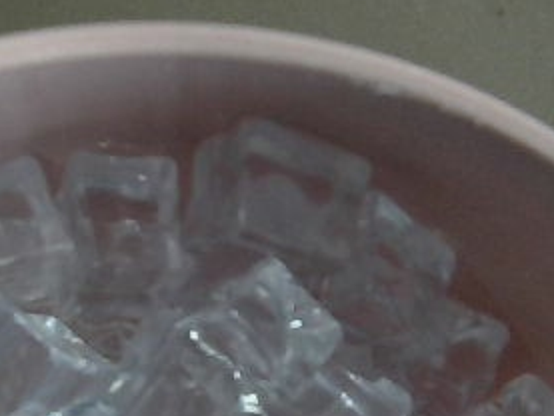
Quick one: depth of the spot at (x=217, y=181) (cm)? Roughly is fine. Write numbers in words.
fifteen centimetres

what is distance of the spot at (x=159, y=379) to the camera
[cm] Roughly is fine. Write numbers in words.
sixteen centimetres

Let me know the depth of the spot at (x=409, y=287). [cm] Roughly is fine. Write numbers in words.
sixteen centimetres

